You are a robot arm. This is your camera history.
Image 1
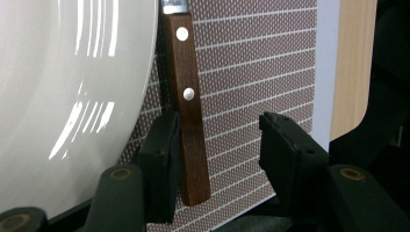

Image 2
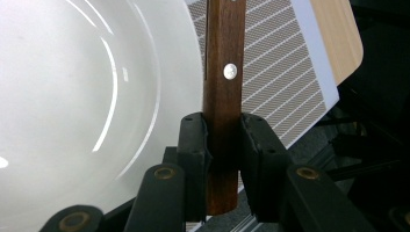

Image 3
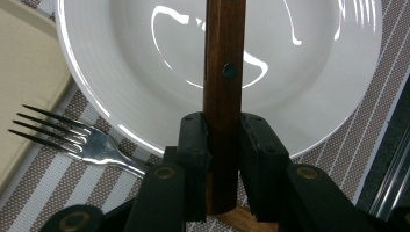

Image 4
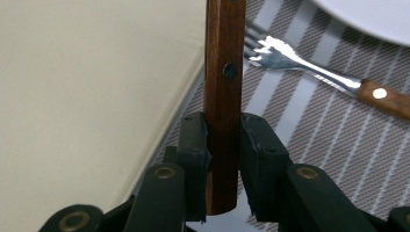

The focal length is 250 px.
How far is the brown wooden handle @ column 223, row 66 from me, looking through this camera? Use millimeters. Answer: 82 millimetres
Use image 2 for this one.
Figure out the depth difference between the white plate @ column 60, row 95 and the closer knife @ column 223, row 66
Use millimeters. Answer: 56 millimetres
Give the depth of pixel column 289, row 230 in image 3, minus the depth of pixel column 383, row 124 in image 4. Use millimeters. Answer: -93 millimetres
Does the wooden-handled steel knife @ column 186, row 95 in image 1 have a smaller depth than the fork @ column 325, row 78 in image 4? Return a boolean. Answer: true
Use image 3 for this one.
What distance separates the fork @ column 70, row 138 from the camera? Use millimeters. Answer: 169 millimetres
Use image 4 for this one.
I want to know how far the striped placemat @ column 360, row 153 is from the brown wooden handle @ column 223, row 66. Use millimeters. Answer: 127 millimetres
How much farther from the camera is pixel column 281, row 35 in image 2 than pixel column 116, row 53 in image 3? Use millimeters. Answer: 76 millimetres
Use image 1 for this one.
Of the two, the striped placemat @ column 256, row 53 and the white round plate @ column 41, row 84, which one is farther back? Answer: the striped placemat
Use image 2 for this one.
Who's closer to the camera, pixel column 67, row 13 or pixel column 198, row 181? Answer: pixel column 198, row 181
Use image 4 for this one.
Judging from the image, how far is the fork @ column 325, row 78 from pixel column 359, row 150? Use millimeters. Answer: 50 millimetres
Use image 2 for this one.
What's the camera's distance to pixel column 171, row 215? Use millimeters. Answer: 53 millimetres
